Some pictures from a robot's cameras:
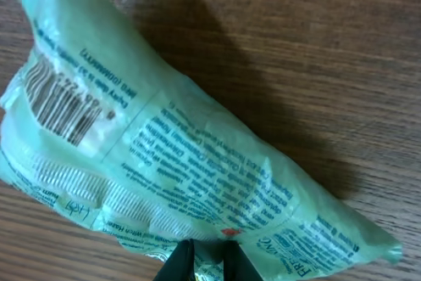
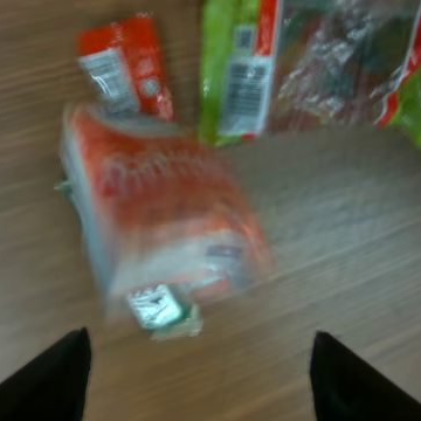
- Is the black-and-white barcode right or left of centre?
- left
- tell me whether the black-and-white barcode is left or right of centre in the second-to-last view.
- left
